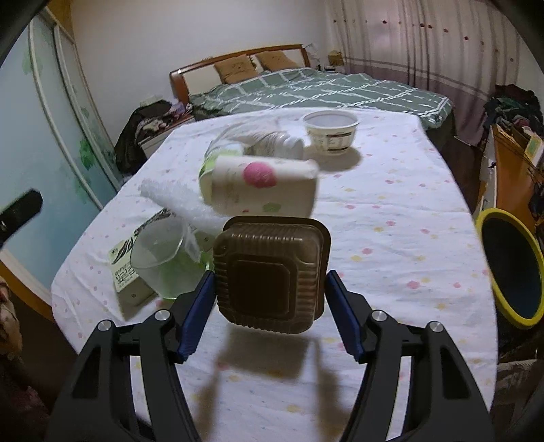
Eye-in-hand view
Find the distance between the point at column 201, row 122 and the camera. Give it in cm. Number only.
50.1
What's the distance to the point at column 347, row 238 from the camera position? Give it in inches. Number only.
7.5
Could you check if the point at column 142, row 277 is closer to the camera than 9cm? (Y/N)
N
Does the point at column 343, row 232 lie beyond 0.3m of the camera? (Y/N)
N
